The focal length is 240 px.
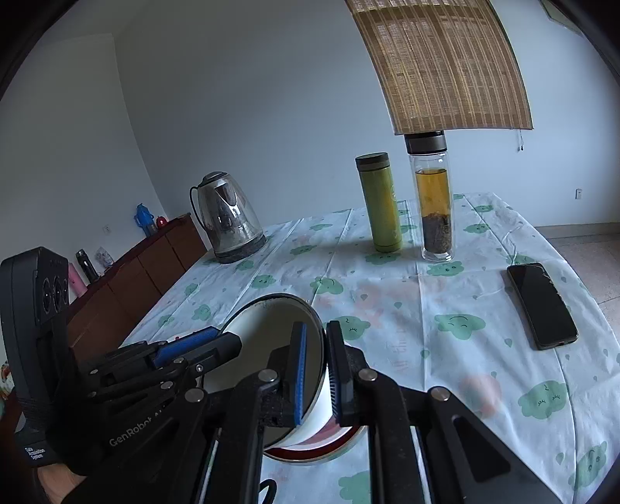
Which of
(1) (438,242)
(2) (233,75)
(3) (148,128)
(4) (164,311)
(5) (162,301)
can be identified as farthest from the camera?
(3) (148,128)

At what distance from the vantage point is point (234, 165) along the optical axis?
189.1 cm

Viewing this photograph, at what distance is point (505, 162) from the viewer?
1.220 m

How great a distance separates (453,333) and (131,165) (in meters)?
3.103

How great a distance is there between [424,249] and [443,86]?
1.599 meters

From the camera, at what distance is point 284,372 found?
0.275 ft

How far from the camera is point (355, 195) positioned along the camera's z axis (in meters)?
1.772

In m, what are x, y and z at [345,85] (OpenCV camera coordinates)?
(0.232, -1.272, 1.306)

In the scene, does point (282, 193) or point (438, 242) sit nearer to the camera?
point (438, 242)

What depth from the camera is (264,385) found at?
0.241ft

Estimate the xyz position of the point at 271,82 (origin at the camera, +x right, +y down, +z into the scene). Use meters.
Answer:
(-0.316, -1.406, 1.393)

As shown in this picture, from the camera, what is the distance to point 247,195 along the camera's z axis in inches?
80.04

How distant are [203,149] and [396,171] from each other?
1.710 meters

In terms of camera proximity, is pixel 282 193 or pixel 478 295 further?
pixel 282 193

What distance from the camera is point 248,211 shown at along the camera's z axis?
64.3 centimetres

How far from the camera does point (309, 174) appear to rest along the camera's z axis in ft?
5.835

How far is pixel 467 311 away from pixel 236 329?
28.4 cm

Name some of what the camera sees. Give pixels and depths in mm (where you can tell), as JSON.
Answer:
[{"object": "pink bowl", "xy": [329, 442], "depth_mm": 141}, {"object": "brown cabinet", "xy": [136, 279], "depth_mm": 1695}, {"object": "black phone", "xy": [540, 306]}]
